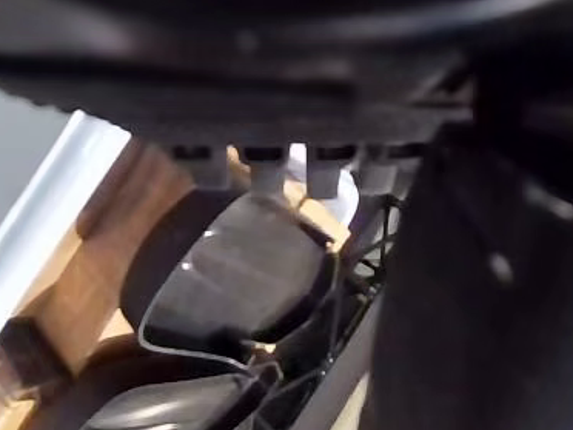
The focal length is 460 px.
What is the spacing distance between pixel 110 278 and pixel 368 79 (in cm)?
33.0

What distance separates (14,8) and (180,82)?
0.02 metres

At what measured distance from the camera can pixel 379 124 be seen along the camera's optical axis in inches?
2.78

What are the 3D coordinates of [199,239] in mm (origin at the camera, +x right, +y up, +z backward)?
(-59, -17, -316)

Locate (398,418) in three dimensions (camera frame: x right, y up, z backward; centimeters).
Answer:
(1.5, -2.7, -6.1)

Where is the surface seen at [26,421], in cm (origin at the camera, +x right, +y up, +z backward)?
(-19.4, -15.5, -34.7)

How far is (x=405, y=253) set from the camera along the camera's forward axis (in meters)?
0.06

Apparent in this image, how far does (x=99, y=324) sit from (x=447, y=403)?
34.1cm

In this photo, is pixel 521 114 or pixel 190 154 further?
pixel 190 154

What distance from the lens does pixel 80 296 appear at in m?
0.35

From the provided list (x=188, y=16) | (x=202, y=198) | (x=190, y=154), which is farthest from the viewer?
(x=202, y=198)

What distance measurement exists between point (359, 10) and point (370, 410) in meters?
0.05

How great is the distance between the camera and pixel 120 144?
0.29 meters

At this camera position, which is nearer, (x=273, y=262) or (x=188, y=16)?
(x=188, y=16)

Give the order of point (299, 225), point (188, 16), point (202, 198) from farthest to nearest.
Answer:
point (299, 225)
point (202, 198)
point (188, 16)

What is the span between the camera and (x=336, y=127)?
0.07 m

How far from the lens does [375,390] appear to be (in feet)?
0.22

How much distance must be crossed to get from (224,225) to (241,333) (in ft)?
0.52

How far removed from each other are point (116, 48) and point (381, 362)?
0.05 metres

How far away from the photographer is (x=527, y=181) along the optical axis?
4.5cm

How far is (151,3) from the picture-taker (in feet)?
0.16

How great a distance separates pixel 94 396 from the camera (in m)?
0.35

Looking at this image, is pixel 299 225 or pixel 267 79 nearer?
pixel 267 79
